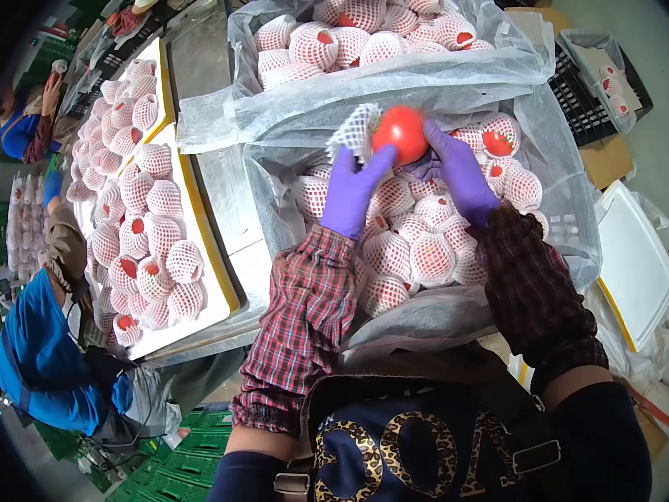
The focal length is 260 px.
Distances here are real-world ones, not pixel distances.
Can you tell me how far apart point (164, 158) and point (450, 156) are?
542mm

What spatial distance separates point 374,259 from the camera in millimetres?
428

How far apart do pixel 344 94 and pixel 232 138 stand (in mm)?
177

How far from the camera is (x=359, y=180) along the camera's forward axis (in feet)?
0.830

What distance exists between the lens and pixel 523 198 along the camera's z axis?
34.3 centimetres

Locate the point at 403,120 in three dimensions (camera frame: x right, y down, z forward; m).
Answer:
(0.071, -0.142, 0.244)

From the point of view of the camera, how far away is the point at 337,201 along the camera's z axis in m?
0.270

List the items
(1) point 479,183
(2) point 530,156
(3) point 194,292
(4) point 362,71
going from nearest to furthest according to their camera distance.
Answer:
(1) point 479,183, (4) point 362,71, (2) point 530,156, (3) point 194,292

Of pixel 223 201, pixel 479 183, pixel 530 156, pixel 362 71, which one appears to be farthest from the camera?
pixel 223 201

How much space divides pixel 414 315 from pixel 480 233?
0.452 ft

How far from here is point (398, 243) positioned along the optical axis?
16.65 inches

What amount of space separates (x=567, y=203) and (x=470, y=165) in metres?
0.233

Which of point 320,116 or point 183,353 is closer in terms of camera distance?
point 320,116

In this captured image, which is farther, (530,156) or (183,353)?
(183,353)

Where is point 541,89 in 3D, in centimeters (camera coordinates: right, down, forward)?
(30.4, -25.1, 23.3)

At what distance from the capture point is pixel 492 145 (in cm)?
38.2

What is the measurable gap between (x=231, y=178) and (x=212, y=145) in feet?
0.504

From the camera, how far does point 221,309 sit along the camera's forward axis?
0.451 metres

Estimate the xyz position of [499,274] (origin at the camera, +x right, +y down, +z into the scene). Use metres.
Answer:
(0.182, 0.026, 0.242)

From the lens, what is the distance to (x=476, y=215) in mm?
249

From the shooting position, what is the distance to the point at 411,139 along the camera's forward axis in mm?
249

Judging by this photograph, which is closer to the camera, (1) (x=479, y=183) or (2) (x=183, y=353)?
(1) (x=479, y=183)

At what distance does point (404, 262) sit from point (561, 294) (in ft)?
0.877
